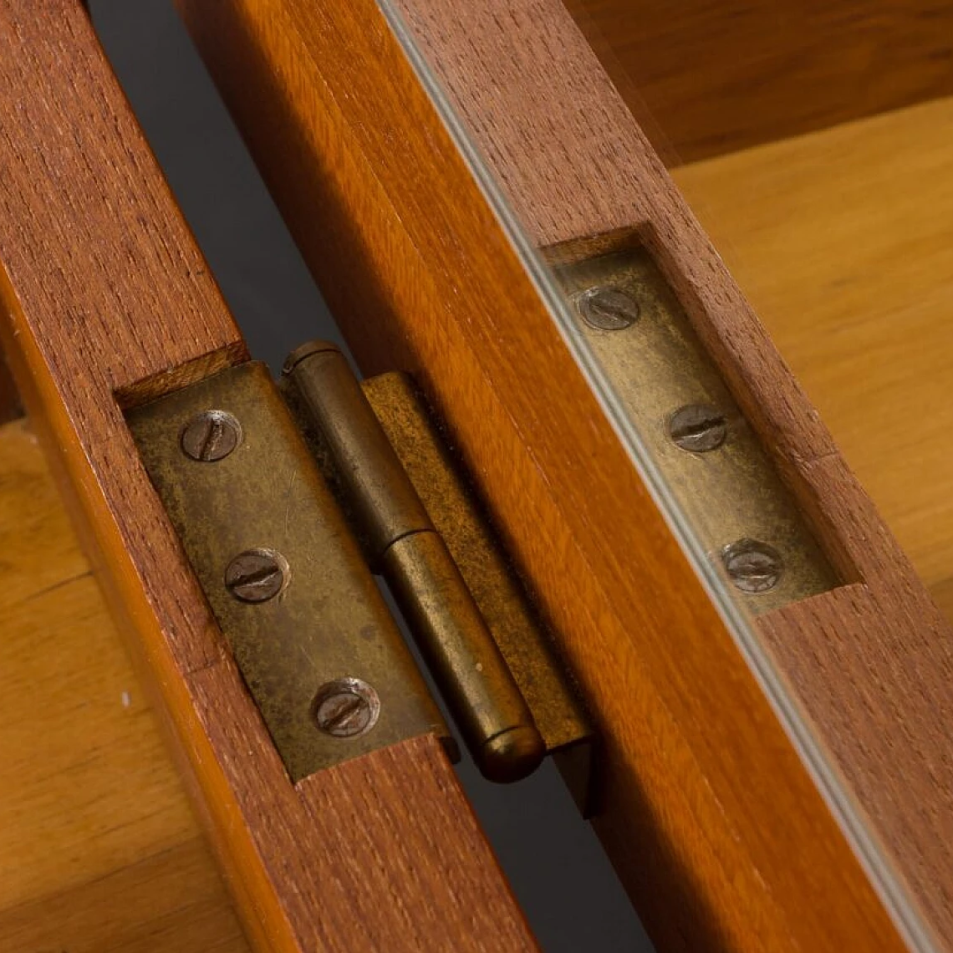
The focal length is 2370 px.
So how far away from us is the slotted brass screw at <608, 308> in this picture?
300 mm
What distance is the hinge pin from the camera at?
315 mm
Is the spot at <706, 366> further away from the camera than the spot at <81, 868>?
no
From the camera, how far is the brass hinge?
314 mm
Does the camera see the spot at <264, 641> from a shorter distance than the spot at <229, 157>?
yes
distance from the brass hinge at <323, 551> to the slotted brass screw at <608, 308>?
50 mm
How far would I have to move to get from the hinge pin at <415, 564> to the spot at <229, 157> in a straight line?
106 mm
